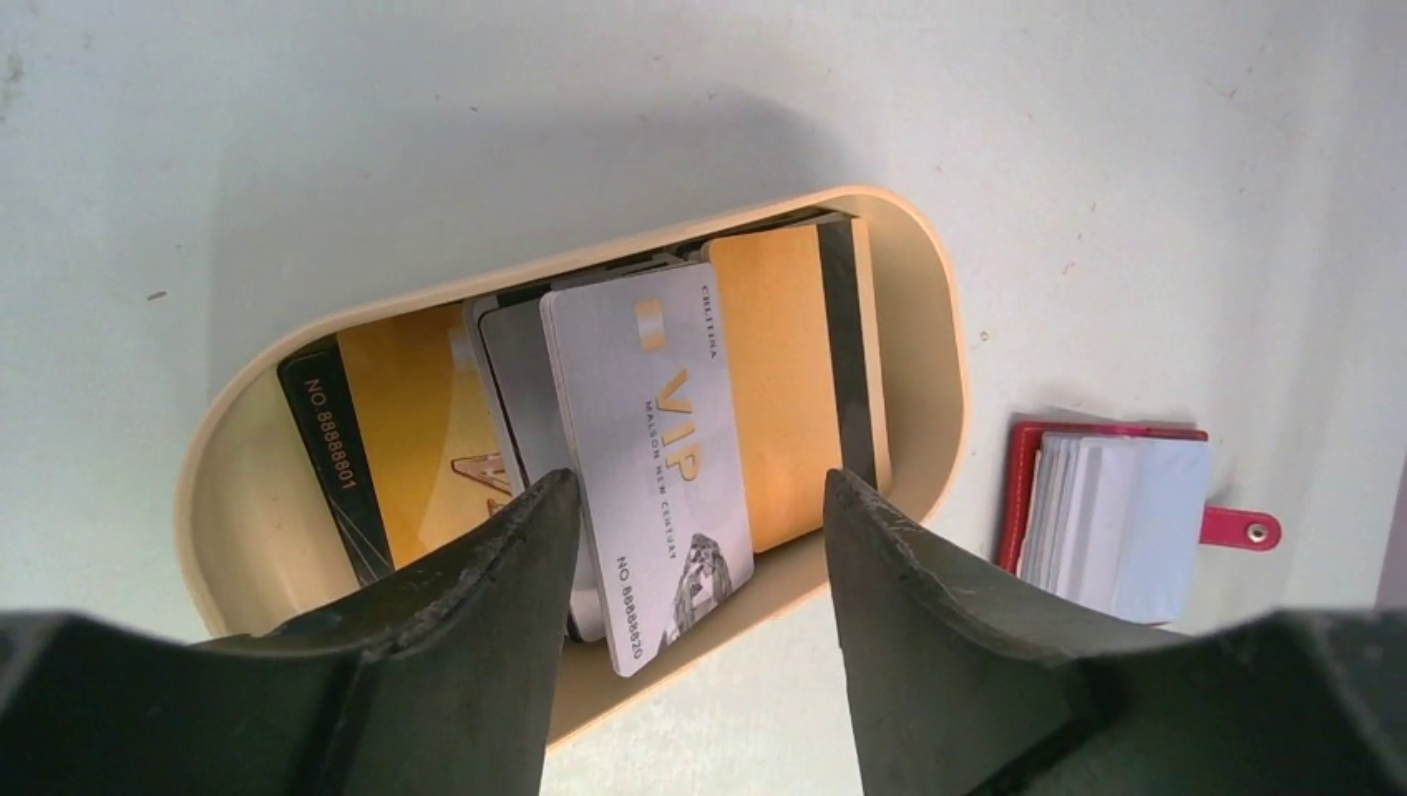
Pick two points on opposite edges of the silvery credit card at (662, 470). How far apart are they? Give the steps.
Actual size ≈ 8.5 cm
Edges: (624, 279), (693, 622)
Size in pixels = √((693 - 624)² + (622 - 279)²) = 350 px
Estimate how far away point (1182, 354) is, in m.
0.357
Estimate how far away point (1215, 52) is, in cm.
33.9
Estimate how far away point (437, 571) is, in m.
0.092
